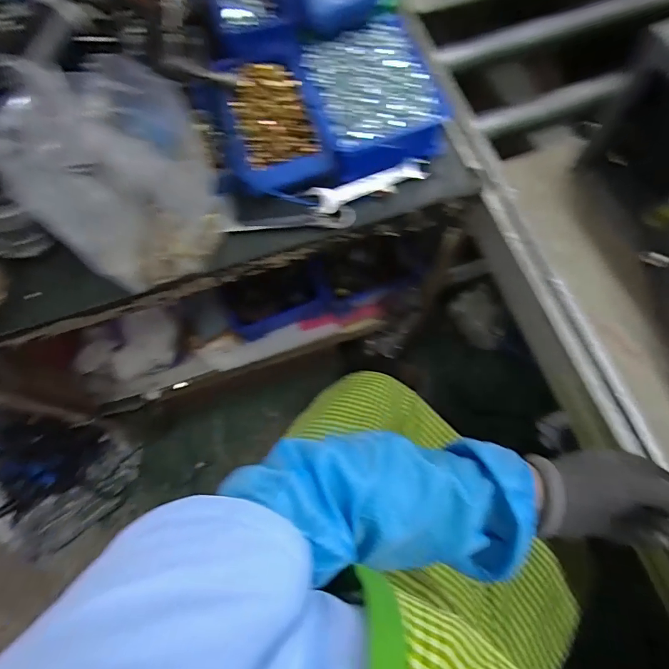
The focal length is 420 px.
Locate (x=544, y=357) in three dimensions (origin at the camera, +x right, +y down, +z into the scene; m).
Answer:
(0.264, 0.029, 0.523)

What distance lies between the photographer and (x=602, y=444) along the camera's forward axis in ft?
1.512

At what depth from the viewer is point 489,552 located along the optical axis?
34.6cm

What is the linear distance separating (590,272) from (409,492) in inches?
14.48

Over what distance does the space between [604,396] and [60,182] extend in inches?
24.08

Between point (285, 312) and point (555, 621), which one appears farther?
point (285, 312)

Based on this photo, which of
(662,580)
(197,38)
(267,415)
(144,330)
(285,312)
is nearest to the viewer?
(662,580)

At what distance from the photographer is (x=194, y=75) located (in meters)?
0.506

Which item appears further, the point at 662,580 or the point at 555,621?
the point at 555,621

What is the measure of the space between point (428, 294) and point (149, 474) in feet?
3.156

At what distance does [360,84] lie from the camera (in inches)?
20.70

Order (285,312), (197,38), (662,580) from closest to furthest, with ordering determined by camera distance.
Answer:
1. (662,580)
2. (197,38)
3. (285,312)

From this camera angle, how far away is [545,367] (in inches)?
20.73

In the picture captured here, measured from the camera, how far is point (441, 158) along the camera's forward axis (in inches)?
21.73

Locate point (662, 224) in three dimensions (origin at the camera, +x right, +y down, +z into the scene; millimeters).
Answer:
(401, -135, 509)

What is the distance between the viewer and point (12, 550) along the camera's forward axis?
3.712 ft

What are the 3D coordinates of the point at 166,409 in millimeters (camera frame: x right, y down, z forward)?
(-483, 214, 1194)

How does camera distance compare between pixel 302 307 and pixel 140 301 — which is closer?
pixel 140 301

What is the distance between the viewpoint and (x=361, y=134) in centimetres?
50.8

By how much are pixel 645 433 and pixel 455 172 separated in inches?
14.82

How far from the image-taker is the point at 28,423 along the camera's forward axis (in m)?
1.169

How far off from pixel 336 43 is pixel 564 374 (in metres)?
0.515

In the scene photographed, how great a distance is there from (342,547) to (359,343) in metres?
0.997
